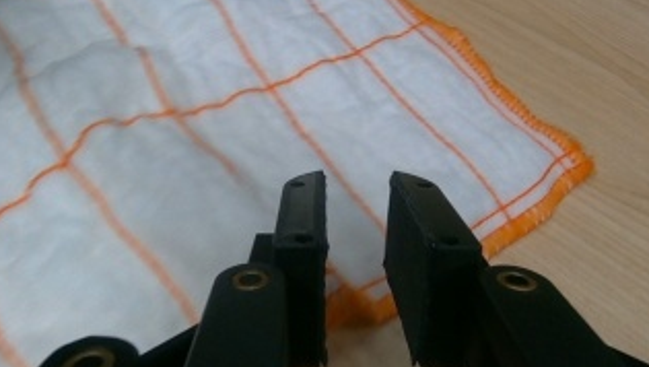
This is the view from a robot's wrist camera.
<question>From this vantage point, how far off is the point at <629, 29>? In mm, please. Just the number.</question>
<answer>228</answer>
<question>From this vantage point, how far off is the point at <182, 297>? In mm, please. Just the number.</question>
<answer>136</answer>
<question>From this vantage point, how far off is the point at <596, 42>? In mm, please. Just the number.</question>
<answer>220</answer>
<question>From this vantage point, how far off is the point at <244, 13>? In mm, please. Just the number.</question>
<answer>201</answer>
